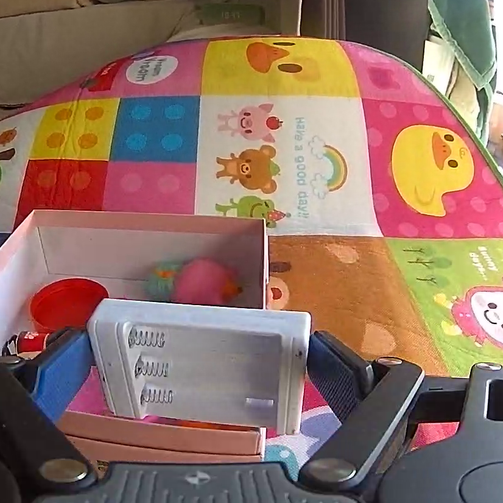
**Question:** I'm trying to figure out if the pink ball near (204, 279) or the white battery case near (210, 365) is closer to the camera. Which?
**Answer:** the white battery case

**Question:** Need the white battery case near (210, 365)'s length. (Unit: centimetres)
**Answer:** 6.2 centimetres

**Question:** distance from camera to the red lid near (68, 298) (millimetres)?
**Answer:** 361 millimetres

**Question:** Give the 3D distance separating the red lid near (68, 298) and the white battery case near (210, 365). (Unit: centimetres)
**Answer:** 25.9 centimetres

